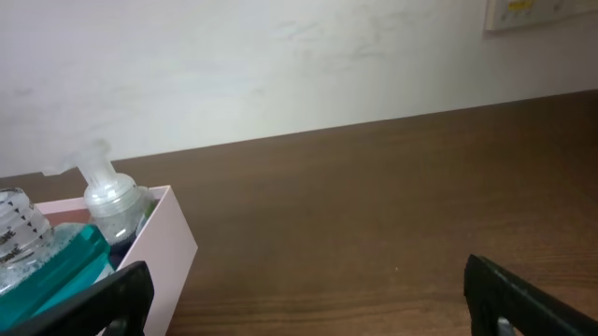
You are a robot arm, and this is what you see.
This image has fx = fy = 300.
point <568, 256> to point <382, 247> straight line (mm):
166
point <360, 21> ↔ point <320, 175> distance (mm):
281
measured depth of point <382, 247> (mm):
322
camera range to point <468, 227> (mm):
327
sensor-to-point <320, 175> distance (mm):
463
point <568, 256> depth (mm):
277
